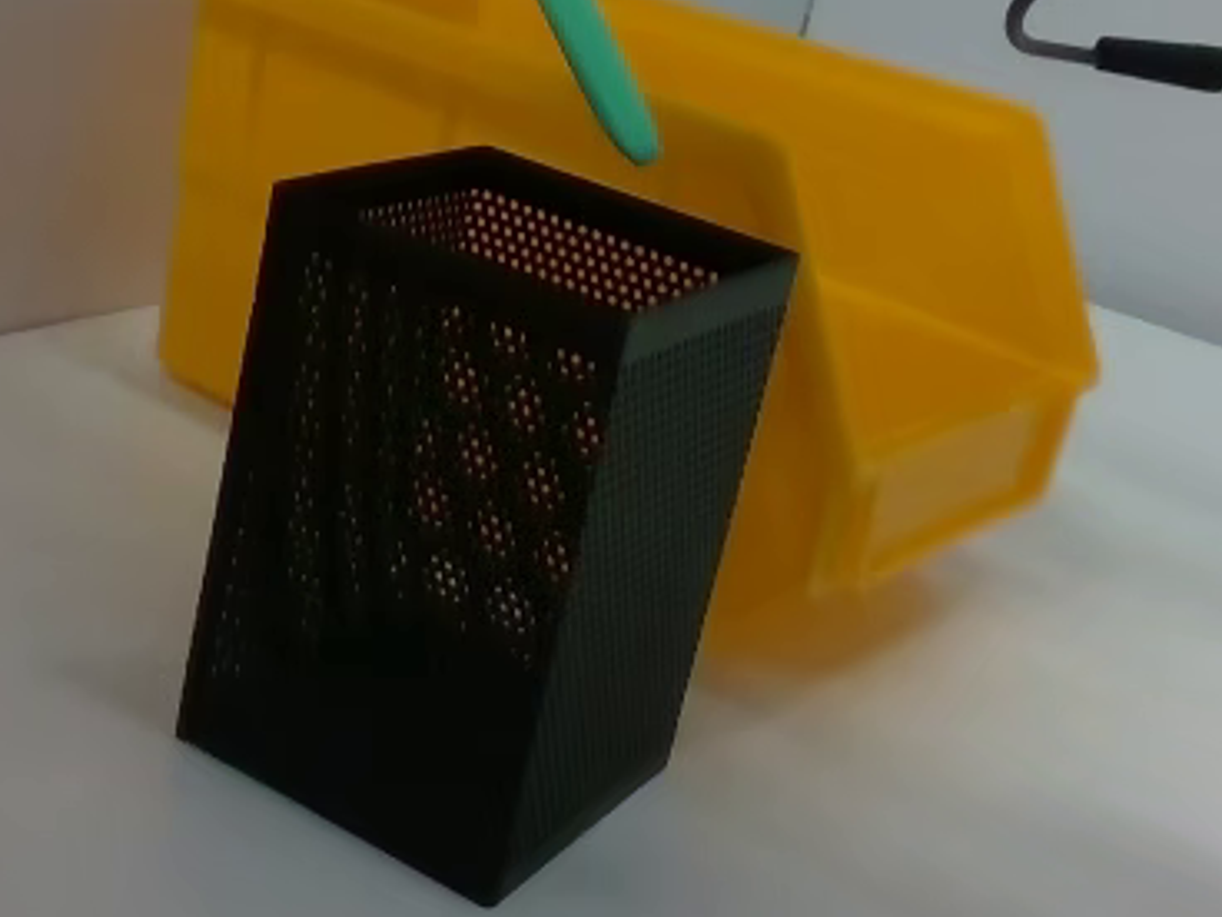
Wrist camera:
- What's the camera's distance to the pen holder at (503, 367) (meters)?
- 0.326 meters.
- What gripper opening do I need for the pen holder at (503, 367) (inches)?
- 3.7 inches.
